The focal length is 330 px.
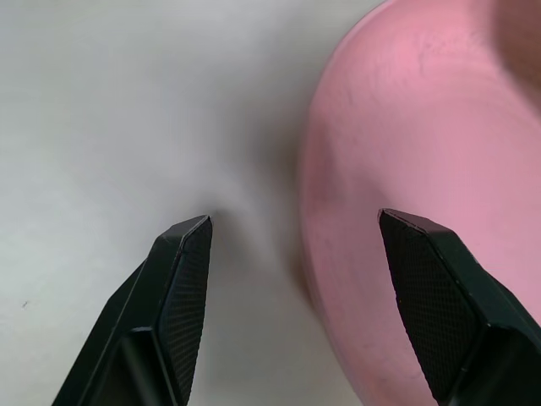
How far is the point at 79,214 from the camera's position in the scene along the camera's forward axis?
0.106m

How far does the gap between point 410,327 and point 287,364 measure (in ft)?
0.127

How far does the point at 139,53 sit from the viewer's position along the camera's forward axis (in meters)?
0.124

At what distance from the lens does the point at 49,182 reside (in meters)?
0.106

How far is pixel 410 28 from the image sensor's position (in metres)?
0.132

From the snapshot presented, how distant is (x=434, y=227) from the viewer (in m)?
0.079

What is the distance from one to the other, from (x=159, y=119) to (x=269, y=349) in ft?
0.283

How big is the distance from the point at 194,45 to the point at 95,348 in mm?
113

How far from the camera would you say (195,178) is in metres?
0.118

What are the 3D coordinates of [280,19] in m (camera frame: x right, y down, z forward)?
(0.006, -0.078, 0.142)

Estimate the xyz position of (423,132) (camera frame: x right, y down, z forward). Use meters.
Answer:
(0.064, -0.029, 0.136)

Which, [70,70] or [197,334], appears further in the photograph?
[70,70]

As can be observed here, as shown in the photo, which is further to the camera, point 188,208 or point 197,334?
point 188,208

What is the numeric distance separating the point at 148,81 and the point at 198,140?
0.029 m

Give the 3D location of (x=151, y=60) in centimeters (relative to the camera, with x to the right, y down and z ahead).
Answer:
(-4.3, -5.3, 12.4)

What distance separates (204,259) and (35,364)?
58mm

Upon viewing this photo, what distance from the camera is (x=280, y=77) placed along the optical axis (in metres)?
0.134

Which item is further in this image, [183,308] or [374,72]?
[374,72]

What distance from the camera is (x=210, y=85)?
0.419 feet

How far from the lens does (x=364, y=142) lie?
0.417ft
